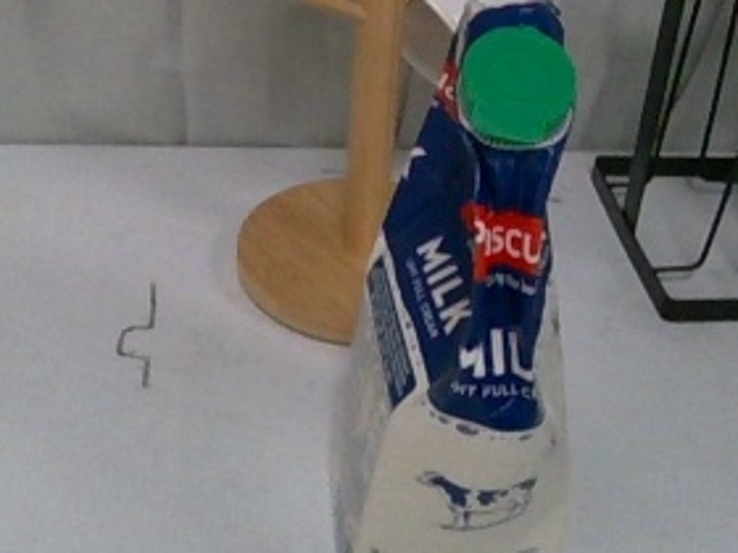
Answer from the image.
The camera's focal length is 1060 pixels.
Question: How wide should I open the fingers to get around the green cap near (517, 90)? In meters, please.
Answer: 0.03 meters

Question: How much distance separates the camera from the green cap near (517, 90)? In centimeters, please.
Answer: 25 centimeters

